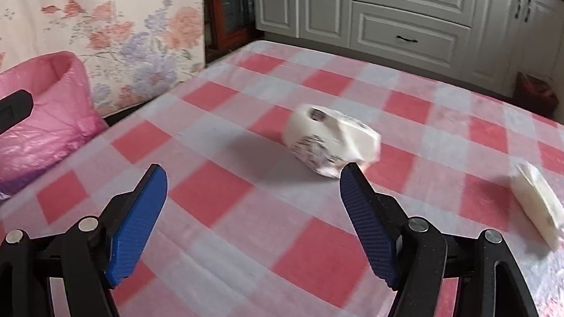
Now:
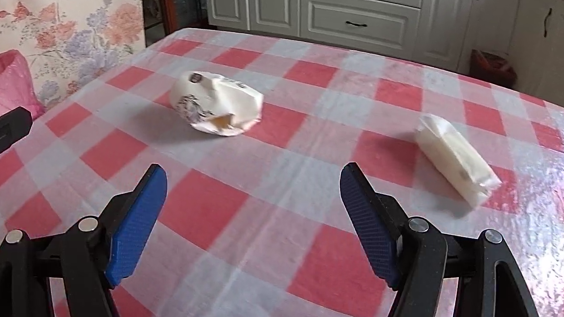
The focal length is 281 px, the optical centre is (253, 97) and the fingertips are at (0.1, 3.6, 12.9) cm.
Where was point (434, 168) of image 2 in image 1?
[523, 212]
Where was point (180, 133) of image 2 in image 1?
[288, 173]
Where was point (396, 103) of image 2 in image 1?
[488, 144]
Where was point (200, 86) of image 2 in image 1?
[323, 126]
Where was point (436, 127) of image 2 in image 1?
[530, 175]
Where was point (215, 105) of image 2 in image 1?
[344, 150]
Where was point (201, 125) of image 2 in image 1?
[326, 170]
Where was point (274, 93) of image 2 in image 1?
[380, 128]
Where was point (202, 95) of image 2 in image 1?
[328, 137]
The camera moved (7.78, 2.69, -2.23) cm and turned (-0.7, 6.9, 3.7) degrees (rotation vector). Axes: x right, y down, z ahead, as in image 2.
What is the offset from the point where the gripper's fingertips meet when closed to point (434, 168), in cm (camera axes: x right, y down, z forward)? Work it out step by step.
In image 1: (523, 212)
Lens distortion: too large to triangulate
Estimated depth ≈ 20.0 cm
Right of the camera ≈ 15.6 cm
Down from the camera ≈ 6.1 cm
From the fingertips = (right, down, depth) - fingertips = (15.6, 6.1, 20.0) - (0.1, 3.6, 12.9) = (15.5, 2.5, 7.1) cm
Would the fingertips close on that exact spot? no
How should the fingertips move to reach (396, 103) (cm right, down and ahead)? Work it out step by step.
In image 1: (488, 144)
Lens distortion: too large to triangulate
Estimated depth ≈ 28.2 cm
Right of the camera ≈ 15.8 cm
Down from the camera ≈ 0.7 cm
From the fingertips = (right, down, depth) - fingertips = (15.8, 0.7, 28.2) - (0.1, 3.6, 12.9) = (15.7, -2.9, 15.3) cm
Would the fingertips close on that exact spot? no
